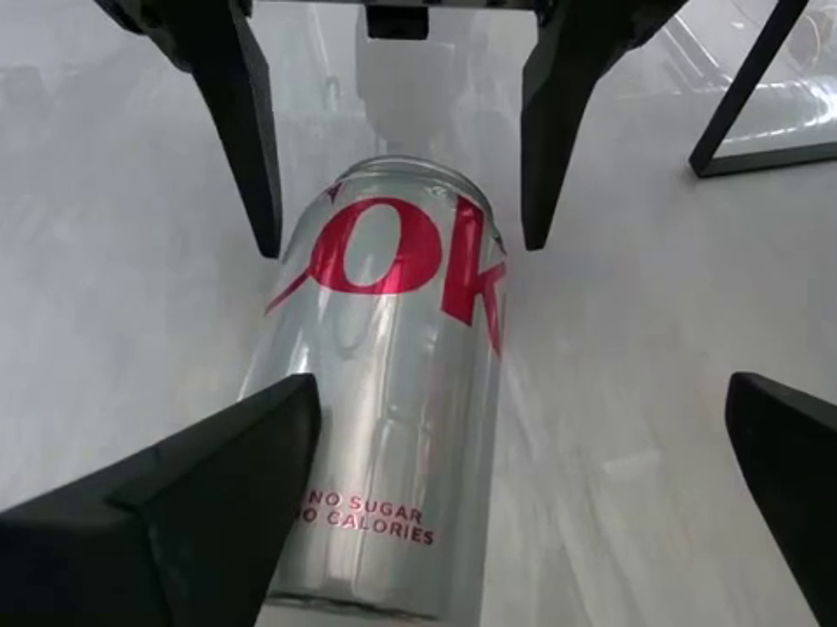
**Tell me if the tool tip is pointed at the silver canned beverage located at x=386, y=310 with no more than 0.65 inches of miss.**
nope

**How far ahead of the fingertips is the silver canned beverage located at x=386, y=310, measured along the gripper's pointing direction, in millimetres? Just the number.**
17

